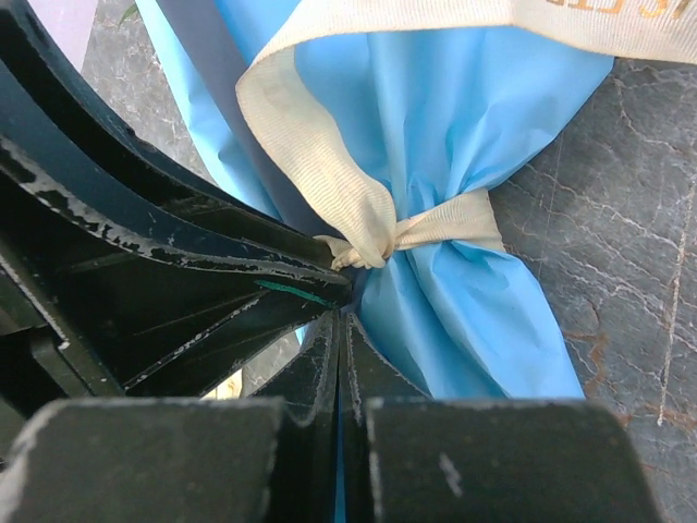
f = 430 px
The spot at pixel (241, 280) has a depth from the camera of 11.9 cm.
The distance from the camera to the spot at pixel (52, 175) is 6.7 cm.
The distance between the lens and the spot at pixel (578, 199) is 14.3 cm.
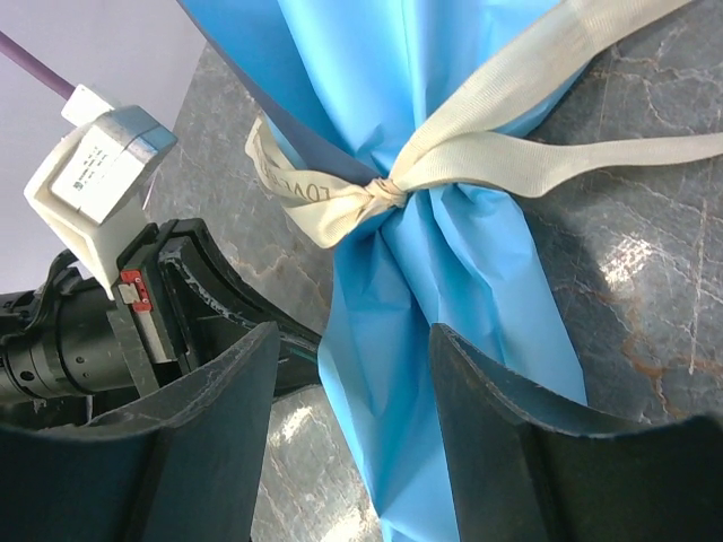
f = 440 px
The spot at pixel (435, 134) has a depth from the camera of 17.3 cm.
The distance from the camera to the spot at pixel (118, 94) is 51.8 cm.
The distance between the lens and the spot at pixel (513, 462) is 7.1 cm.
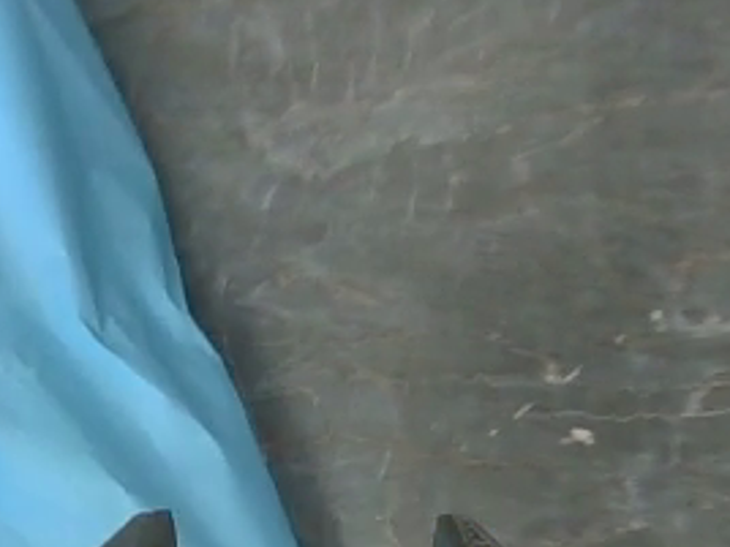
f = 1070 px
The spot at pixel (153, 344) has a depth from the camera of 38.1 cm.
The distance from the camera to the spot at pixel (202, 66) is 48.5 cm.
The distance between the lens and the spot at pixel (510, 333) is 40.3 cm.
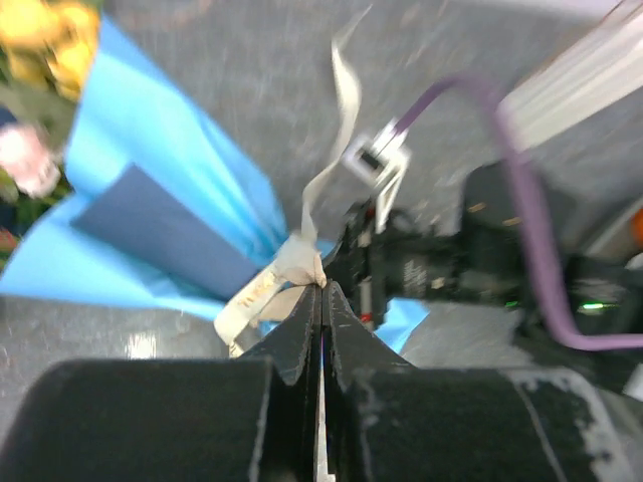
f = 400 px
The spot at pixel (572, 173) has a depth from the camera of 57.7 cm.
The distance from the camera to the spot at pixel (563, 334) is 24.1 cm.
The distance between the lens and the spot at pixel (288, 318) is 10.6 cm.
